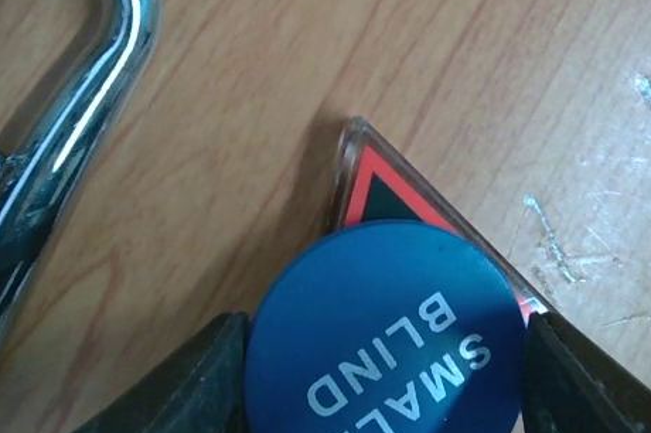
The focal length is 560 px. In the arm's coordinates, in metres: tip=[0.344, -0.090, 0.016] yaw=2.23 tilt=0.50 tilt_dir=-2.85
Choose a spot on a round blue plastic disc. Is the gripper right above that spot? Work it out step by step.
Round blue plastic disc: pixel (387, 344)
Spot straight below the gripper: (385, 350)
Error right in the picture ≈ -0.002 m
Error up in the picture ≈ 0.004 m
Picture right, in the arm's axes = (cos(yaw), sin(yaw)) = (cos(2.23), sin(2.23)) = (-0.612, 0.790)
Picture up, in the arm's axes = (-sin(yaw), cos(yaw)) = (-0.790, -0.612)
Move = error right × picture right + error up × picture up = -0.002 × (-0.612, 0.790) + 0.004 × (-0.790, -0.612) = (-0.002, -0.004) m
Goal = tip + move = (0.344, -0.090) + (-0.002, -0.004) = (0.342, -0.094) m
Length of the move = √((-0.002)² + (-0.004)²) = 0.004 m
Lined up (within 0.02 m)? 0.004 < 0.02, so yes
